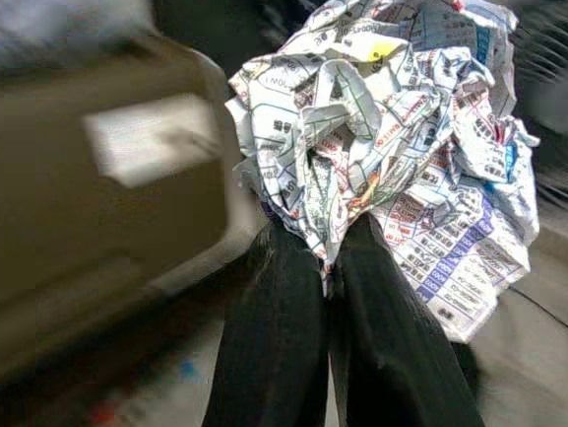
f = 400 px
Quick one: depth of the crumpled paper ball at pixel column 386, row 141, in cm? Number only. 9.2
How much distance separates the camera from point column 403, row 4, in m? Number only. 0.102
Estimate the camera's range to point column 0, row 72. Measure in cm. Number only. 32.2
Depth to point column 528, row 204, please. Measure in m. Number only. 0.121
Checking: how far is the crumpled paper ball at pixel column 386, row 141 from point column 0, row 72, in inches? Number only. 13.9
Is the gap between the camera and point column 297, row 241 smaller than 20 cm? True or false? true
